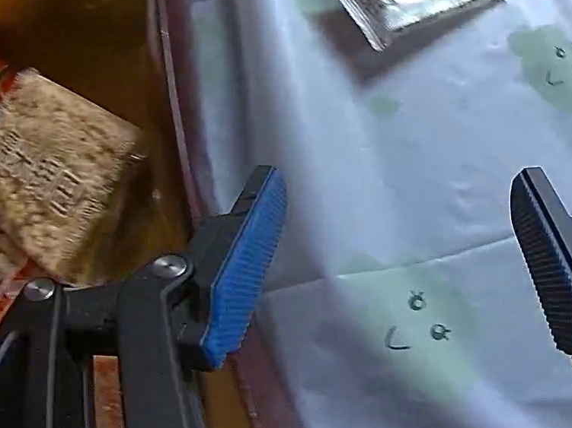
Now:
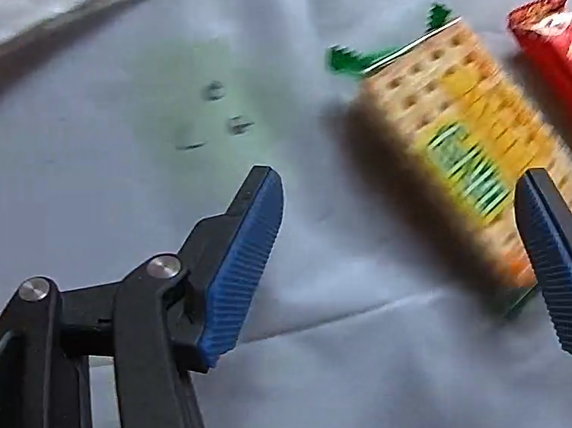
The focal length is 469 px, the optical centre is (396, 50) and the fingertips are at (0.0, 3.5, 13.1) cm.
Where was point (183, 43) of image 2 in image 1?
[530, 27]
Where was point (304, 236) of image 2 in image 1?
out of view
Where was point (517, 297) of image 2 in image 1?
out of view
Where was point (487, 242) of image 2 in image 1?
out of view
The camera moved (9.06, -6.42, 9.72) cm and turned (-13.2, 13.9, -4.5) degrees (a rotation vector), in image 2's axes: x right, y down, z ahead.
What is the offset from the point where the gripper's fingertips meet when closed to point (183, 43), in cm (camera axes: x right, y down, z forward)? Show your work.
Match in image 1: (530, 27)
Lens distortion: too large to triangulate
Depth ≈ 15.3 cm
Right of the camera ≈ -7.5 cm
Down from the camera ≈ -0.2 cm
From the fingertips = (right, down, depth) − fingertips = (-7.5, -0.2, 15.3) − (0.0, 3.5, 13.1) = (-7.5, -3.7, 2.2) cm
Would closing now pinch that exact spot? no
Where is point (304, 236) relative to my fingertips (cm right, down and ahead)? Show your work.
Match in image 1: out of view, so can't triangulate
Depth ≈ 13.9 cm
Right of the camera ≈ -2.9 cm
Down from the camera ≈ 5.9 cm
From the fingertips = (right, down, depth) − fingertips = (-2.9, 5.9, 13.9) − (0.0, 3.5, 13.1) = (-2.9, 2.4, 0.8) cm
Would closing now pinch that exact spot? no
